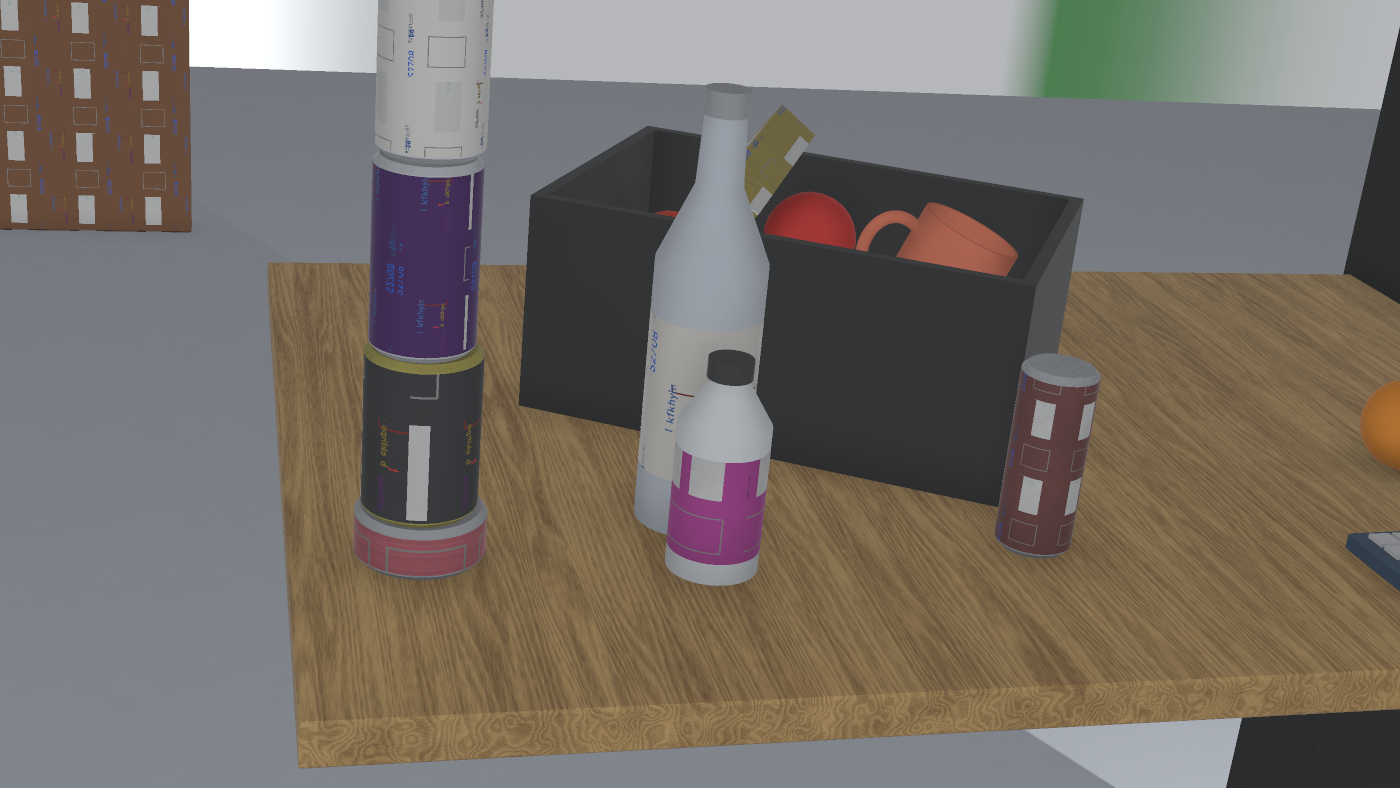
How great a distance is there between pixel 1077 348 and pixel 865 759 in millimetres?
903

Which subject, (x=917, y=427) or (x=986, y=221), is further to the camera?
(x=986, y=221)

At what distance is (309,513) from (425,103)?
0.323 metres

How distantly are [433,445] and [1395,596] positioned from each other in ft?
2.174

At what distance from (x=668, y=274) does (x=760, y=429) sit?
120 millimetres

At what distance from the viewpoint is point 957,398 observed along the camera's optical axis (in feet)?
4.381

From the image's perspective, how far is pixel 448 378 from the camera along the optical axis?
1125mm

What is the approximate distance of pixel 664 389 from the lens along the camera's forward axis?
1230mm

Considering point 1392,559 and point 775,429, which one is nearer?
point 1392,559

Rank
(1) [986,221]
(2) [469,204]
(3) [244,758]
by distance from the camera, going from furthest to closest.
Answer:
(3) [244,758], (1) [986,221], (2) [469,204]

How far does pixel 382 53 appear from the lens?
42.09 inches

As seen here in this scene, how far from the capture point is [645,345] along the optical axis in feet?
4.592

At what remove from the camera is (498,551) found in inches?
47.98

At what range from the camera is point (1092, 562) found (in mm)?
1282

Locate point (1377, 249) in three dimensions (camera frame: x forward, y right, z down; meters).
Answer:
(1.944, 0.708, -0.151)

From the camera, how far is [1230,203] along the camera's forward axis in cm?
525.5

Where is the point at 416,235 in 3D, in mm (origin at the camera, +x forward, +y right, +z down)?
(1087, -166, -93)
